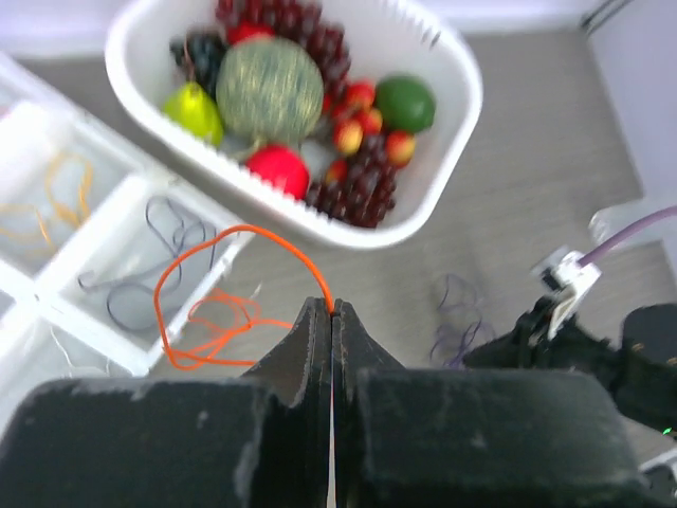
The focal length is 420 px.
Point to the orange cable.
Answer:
[245,227]

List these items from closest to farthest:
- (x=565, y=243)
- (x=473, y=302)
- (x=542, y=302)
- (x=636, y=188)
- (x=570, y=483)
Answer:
(x=570, y=483) < (x=542, y=302) < (x=473, y=302) < (x=565, y=243) < (x=636, y=188)

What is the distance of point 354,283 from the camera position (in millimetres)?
536

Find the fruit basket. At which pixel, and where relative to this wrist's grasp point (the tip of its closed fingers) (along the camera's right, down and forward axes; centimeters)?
(455, 116), offset (13.8, -18.0, 33.3)

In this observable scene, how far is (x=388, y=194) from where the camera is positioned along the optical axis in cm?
49.4

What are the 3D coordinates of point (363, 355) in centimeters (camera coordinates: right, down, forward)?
(0.5, 2.2, 9.1)

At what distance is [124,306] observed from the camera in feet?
1.501

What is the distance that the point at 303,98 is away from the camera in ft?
1.460

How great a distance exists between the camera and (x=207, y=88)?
469mm

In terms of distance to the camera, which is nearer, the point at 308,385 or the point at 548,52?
the point at 308,385

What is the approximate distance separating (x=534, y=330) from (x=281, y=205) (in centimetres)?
26.8

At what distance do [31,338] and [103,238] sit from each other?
0.113 metres

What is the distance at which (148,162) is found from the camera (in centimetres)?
45.2

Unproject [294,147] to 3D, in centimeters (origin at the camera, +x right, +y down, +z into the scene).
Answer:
(-5.8, -13.9, 53.3)

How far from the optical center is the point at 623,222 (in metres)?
0.603

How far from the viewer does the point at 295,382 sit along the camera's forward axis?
7.5cm

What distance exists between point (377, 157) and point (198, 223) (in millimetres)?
226

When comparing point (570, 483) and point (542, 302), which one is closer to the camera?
point (570, 483)

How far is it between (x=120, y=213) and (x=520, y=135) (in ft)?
1.917
